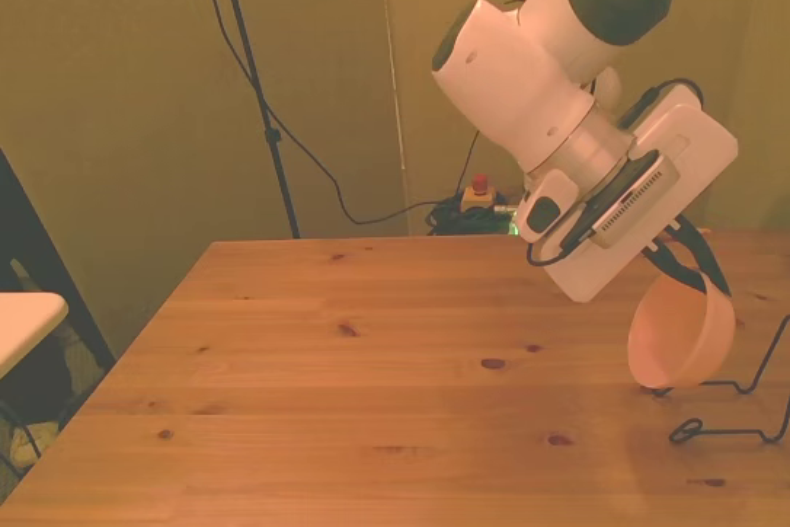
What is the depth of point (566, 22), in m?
0.481
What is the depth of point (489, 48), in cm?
45.4
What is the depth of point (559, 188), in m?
0.488
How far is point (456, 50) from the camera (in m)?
0.460
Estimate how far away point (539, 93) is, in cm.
46.2
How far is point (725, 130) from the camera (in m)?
0.488
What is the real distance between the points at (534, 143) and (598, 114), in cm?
5.8
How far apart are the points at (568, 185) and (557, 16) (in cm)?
14.2
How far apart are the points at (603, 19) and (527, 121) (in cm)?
10.1
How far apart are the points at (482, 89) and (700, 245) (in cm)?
24.3
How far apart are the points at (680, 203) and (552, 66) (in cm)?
16.4
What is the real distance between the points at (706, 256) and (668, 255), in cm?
3.4
